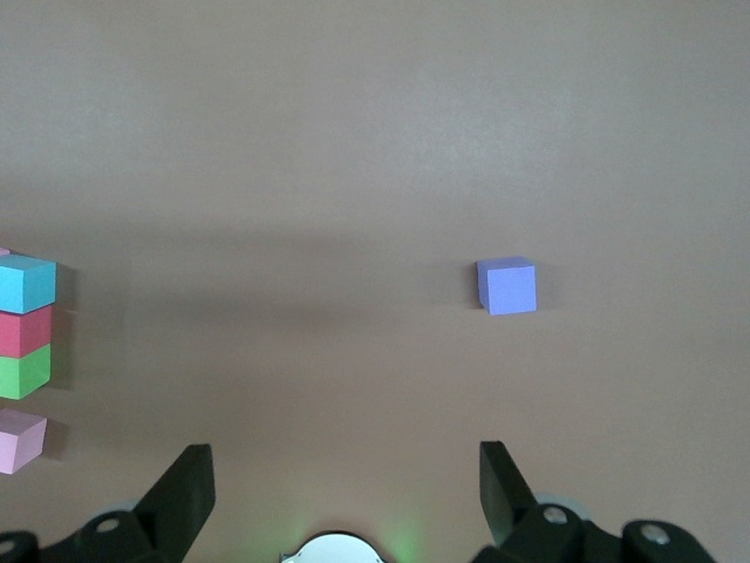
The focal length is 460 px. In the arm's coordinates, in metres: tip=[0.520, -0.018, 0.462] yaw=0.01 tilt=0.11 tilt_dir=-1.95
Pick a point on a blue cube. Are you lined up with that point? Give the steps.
Blue cube: pixel (506, 278)
Where the gripper would land: (380, 252)
Error right in the picture ≈ 0.159 m
Error up in the picture ≈ -0.025 m
Picture right, in the arm's axes = (cos(yaw), sin(yaw)) = (cos(0.01), sin(0.01)) = (1.000, 0.010)
Picture up, in the arm's axes = (-sin(yaw), cos(yaw)) = (-0.010, 1.000)
Move = error right × picture right + error up × picture up = 0.159 × (1.000, 0.010) + (-0.025) × (-0.010, 1.000) = (0.159, -0.023) m
Goal = tip + move = (0.520, -0.018) + (0.159, -0.023) = (0.679, -0.041) m
Distance to move = √(0.159² + (-0.023)²) = 0.161 m
Lined up (within 0.02 m)? 0.161 ≥ 0.02, so no
